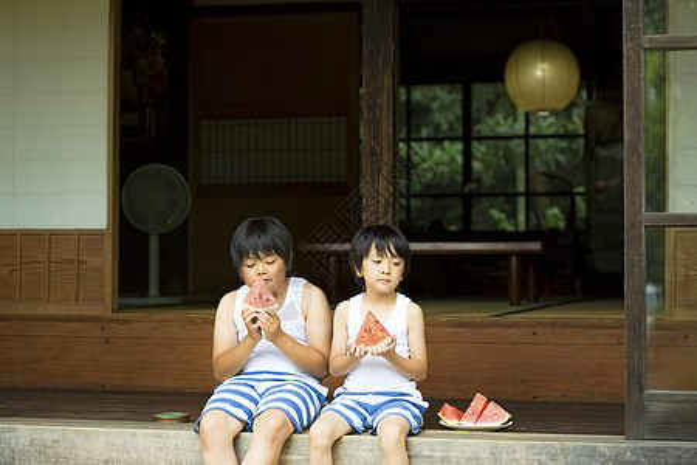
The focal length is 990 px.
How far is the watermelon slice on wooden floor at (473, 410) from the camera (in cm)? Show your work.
Opposite edges: (483, 395), (466, 424)
True span ~ 12.8 cm
Span in pixels = sqrt((483 - 466)**2 + (424 - 395)**2) = 34 px
Distance = focal length * true span / span in pixels = 990 * 12.8 / 34 = 372.7 cm
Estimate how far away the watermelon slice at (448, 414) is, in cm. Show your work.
Opposite edges: (440, 409), (459, 421)
True span ~ 8.7 cm
Span in pixels = sqrt((459 - 440)**2 + (421 - 409)**2) = 22 px
Distance = focal length * true span / span in pixels = 990 * 8.7 / 22 = 391.5 cm
